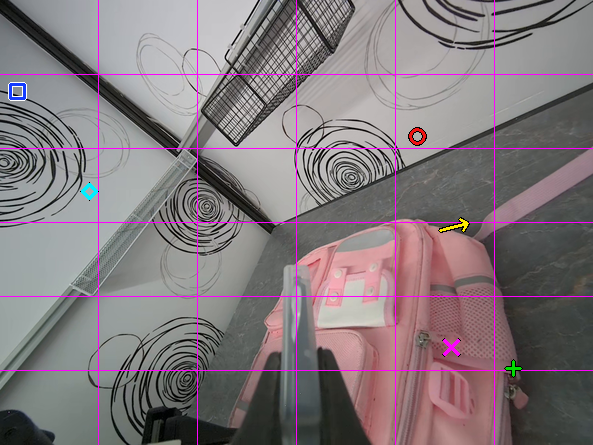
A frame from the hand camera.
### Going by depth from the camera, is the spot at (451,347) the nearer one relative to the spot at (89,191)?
Yes

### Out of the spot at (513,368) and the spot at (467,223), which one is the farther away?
The spot at (467,223)

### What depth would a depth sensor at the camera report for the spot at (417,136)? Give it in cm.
55.5 cm

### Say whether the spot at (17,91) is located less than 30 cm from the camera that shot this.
No

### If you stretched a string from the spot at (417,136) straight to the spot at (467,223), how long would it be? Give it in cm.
25.1 cm

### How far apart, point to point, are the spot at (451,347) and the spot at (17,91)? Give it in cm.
106.1 cm

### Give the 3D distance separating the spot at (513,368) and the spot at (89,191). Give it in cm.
92.0 cm

